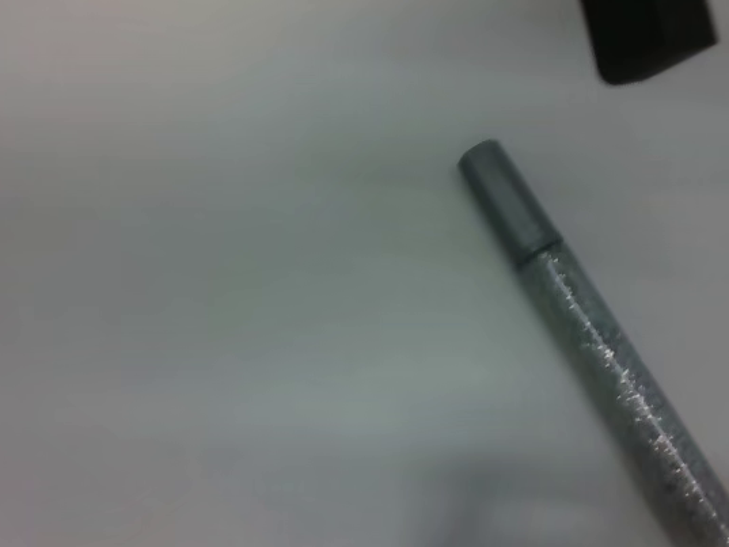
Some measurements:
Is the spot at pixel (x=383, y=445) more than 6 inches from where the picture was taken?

yes

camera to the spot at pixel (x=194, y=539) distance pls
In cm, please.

19.5 centimetres

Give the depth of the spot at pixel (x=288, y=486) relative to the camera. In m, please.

0.198 metres

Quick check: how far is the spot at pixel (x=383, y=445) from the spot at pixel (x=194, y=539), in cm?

4.9 centimetres

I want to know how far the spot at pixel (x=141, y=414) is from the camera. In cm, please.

20.4 centimetres

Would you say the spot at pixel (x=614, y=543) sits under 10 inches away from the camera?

yes

